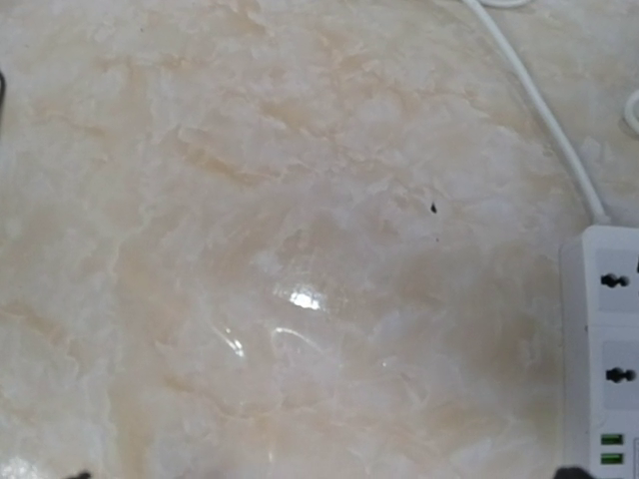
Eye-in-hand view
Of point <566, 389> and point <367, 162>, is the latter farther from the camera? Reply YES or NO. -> YES.
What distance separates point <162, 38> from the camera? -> About 35.3 centimetres.
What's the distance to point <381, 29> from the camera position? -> About 34.4 centimetres.
